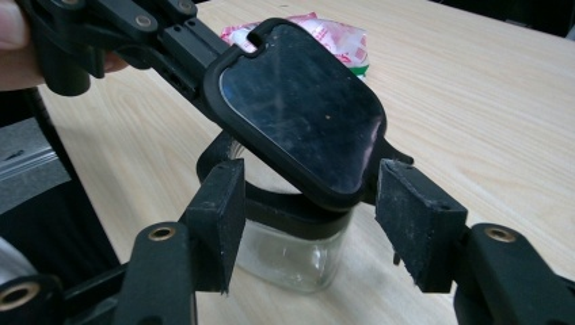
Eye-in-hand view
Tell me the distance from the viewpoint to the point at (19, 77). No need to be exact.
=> 17 cm.
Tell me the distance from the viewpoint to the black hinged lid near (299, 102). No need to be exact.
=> 12 cm.
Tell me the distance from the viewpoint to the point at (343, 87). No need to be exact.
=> 14 cm.
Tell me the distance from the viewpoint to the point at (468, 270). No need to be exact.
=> 7 cm.
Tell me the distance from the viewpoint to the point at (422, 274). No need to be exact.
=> 7 cm.
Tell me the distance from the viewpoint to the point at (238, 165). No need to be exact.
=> 9 cm.
